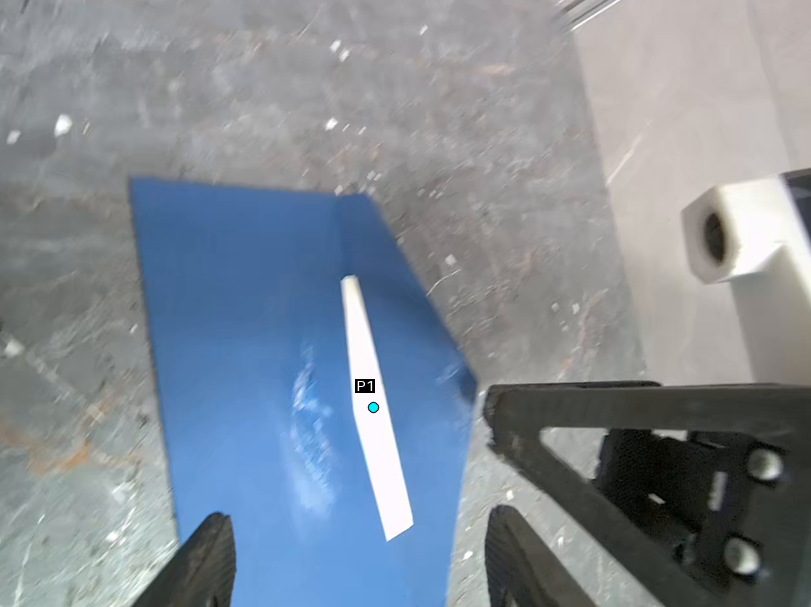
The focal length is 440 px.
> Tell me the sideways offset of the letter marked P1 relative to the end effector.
Maybe 9 millimetres right.
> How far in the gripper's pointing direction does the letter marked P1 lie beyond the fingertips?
Around 125 millimetres forward.
